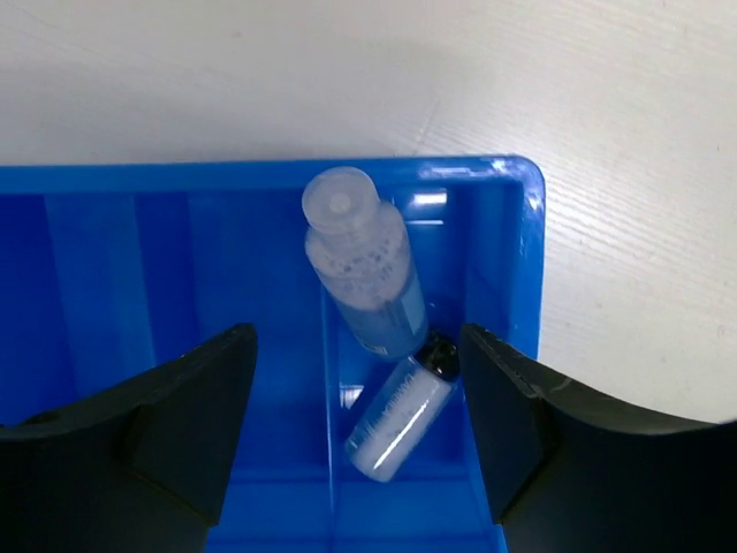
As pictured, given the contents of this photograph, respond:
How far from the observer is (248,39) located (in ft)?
0.780

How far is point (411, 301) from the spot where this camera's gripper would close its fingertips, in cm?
5.8

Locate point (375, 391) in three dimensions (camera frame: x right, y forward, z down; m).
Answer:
(0.003, 0.277, 0.066)

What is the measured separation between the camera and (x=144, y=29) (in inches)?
9.33

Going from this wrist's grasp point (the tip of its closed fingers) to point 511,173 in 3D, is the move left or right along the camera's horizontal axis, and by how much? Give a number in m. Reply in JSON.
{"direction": "right", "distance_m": 0.059}

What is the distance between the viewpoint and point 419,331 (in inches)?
8.95

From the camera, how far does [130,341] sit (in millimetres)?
270

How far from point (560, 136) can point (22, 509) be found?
0.265m

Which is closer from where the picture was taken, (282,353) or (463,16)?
(463,16)

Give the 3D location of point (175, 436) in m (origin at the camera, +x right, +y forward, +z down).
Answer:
(-0.041, 0.092, 0.032)

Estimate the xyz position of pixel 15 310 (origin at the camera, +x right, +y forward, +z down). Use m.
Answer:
(-0.175, 0.219, 0.013)

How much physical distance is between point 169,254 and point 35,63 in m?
0.130

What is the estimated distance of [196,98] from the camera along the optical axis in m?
0.244

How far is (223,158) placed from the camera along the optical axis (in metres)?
0.251

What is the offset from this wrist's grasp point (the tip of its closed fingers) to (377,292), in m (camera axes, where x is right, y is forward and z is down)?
(0.008, 0.030, -0.013)

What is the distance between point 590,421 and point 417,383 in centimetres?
17.8

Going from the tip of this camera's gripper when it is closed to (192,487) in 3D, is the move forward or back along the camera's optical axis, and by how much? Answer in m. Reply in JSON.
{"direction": "back", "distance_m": 0.049}

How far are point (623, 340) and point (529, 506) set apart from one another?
225 mm

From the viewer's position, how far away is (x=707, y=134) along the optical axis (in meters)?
0.247

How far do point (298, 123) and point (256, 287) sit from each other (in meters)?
0.096

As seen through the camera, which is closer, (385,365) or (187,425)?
(187,425)

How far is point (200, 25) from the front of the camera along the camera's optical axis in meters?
0.237

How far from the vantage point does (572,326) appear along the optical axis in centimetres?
27.1

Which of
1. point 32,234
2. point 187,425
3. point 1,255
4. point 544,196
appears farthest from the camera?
point 32,234

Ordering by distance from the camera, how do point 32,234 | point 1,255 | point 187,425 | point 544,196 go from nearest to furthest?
point 187,425 < point 544,196 < point 1,255 < point 32,234

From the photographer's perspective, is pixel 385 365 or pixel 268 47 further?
pixel 385 365

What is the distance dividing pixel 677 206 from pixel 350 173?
0.209 m
